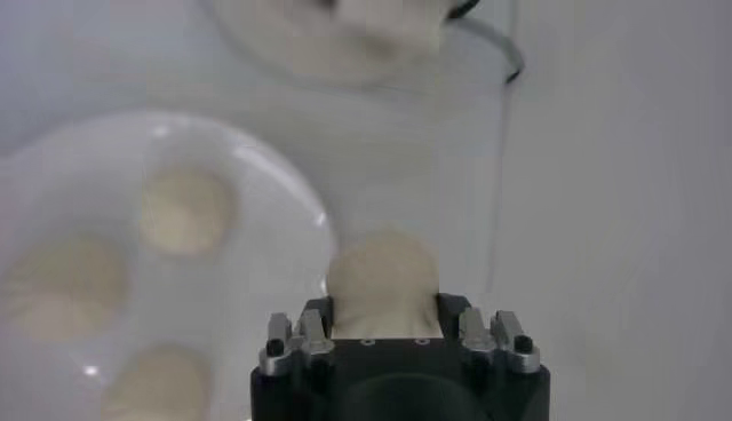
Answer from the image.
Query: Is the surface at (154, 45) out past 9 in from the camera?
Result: Yes.
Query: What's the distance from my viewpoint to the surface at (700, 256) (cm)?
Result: Approximately 42.9 cm.
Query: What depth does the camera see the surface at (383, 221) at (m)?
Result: Approximately 0.449 m.
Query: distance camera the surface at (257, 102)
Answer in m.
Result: Approximately 0.396 m.
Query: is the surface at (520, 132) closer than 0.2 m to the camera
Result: No.
